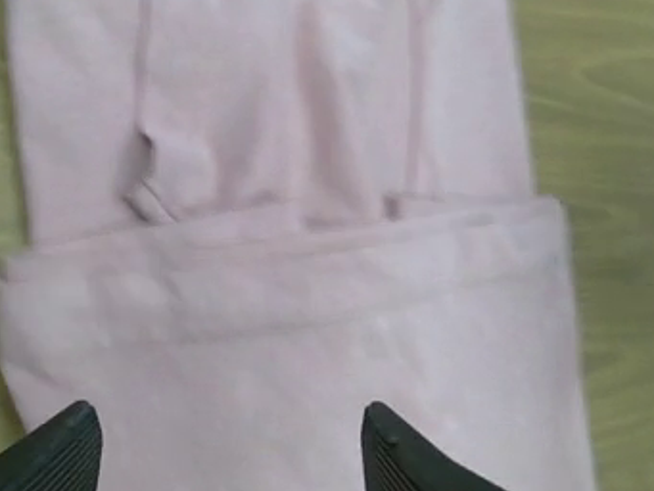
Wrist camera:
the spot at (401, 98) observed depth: 0.337 m
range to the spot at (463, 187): 0.350 m
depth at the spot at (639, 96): 0.425 m
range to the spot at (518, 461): 0.348 m
